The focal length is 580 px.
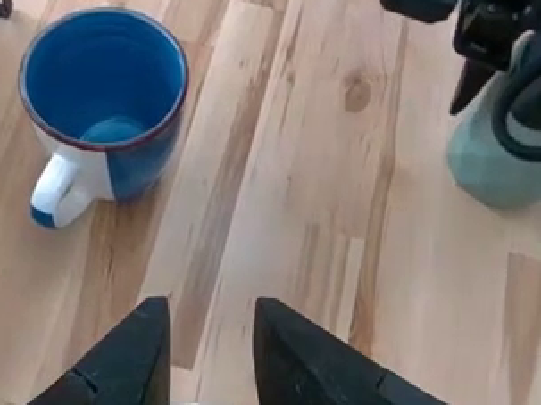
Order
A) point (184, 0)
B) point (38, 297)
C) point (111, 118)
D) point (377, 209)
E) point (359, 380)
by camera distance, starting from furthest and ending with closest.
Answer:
point (184, 0) > point (377, 209) > point (111, 118) > point (38, 297) > point (359, 380)

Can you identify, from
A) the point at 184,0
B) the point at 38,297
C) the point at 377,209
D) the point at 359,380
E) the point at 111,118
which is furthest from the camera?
the point at 184,0

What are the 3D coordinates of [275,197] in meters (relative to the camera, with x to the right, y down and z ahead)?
(0.002, -0.003, 0.396)

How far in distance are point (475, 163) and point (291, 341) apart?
0.34 metres

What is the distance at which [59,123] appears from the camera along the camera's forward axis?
336 mm

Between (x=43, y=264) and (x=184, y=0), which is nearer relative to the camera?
(x=43, y=264)

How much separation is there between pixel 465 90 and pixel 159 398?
1.053ft

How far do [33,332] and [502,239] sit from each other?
31.2cm

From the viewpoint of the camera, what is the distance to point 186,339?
34.7 cm

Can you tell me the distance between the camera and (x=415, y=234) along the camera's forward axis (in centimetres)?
40.5

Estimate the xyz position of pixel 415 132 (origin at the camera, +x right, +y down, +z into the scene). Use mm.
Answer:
(100, -49, 436)

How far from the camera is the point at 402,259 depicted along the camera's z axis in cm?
39.6

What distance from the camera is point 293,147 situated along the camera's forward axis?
41.3 cm

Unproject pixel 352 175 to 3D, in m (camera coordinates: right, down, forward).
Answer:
(0.054, -0.018, 0.413)

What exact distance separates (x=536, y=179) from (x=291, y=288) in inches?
6.28

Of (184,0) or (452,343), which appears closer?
(452,343)

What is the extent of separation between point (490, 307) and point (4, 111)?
13.70 inches

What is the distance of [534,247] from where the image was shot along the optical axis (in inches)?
16.49

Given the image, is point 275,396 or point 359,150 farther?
point 359,150

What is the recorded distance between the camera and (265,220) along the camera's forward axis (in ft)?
1.27

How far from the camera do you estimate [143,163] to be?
0.31 meters

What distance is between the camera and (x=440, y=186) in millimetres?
423

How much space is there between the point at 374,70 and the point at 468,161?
0.323 ft
